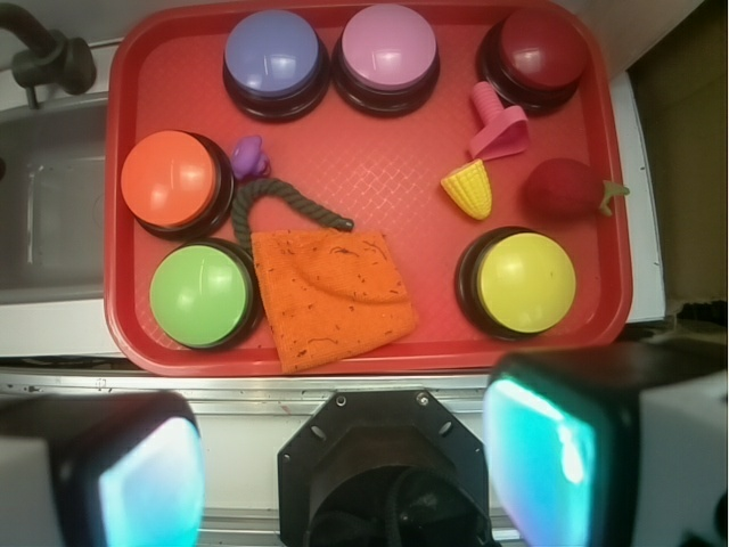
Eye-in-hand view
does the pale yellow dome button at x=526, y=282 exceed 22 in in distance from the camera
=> No
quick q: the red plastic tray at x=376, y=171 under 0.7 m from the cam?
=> Yes
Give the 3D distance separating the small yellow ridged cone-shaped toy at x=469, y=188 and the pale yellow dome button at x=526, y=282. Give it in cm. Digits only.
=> 7.9
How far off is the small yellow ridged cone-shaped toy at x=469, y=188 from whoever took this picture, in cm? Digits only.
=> 27.7
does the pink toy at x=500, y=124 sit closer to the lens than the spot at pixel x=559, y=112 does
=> Yes
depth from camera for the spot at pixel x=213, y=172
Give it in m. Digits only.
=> 0.272
